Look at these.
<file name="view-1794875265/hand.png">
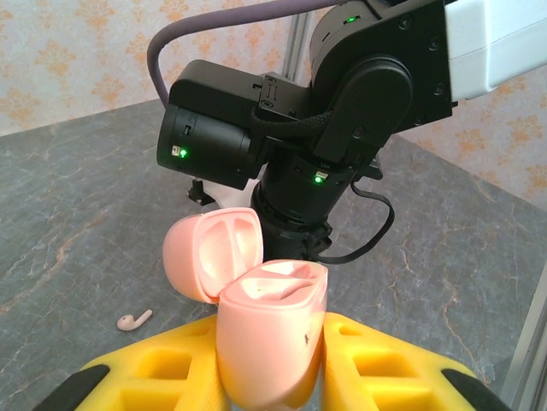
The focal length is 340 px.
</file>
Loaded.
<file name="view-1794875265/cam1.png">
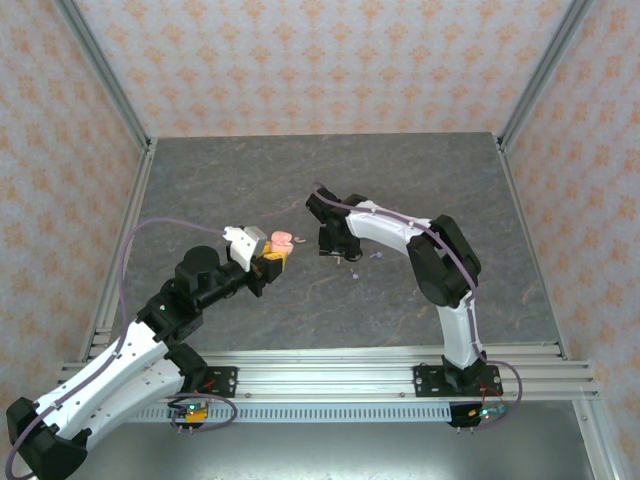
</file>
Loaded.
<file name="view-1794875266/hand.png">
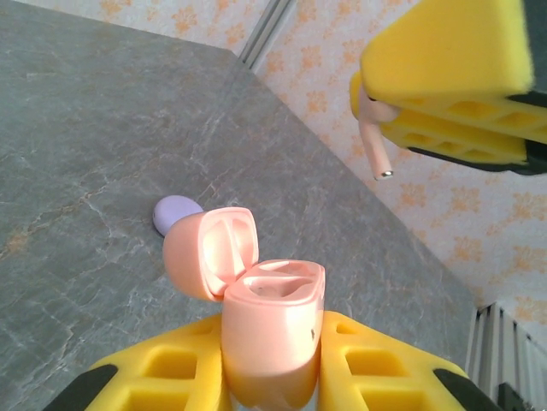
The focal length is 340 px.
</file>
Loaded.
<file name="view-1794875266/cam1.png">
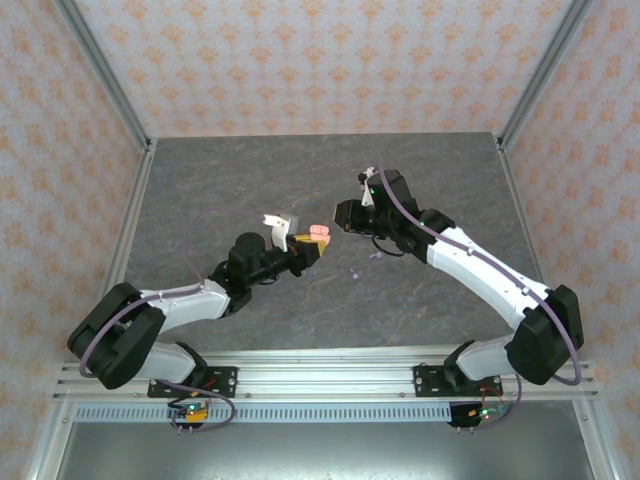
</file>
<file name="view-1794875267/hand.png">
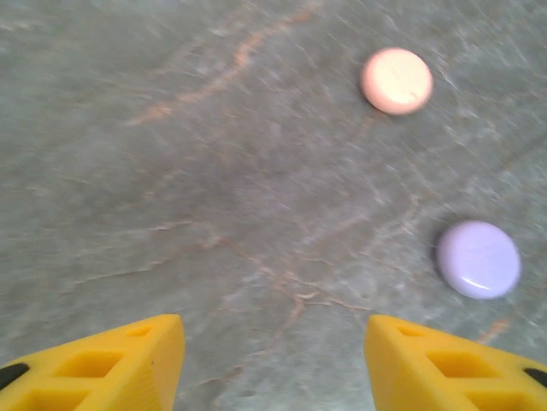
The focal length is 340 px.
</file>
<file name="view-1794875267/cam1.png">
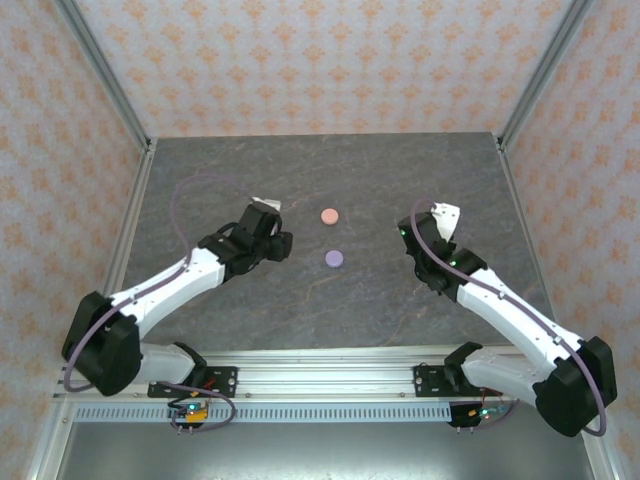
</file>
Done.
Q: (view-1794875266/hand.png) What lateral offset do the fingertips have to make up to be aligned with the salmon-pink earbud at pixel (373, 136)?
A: right 3.2 cm
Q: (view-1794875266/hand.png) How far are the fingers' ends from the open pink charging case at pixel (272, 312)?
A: approximately 3.3 cm
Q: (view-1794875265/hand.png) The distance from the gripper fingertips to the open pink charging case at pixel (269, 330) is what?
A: approximately 3.1 cm
